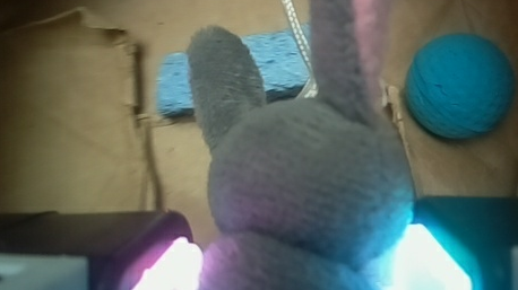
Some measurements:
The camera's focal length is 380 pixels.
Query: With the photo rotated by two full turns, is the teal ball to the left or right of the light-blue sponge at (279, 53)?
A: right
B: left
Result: A
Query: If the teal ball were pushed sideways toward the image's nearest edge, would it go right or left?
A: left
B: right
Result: B
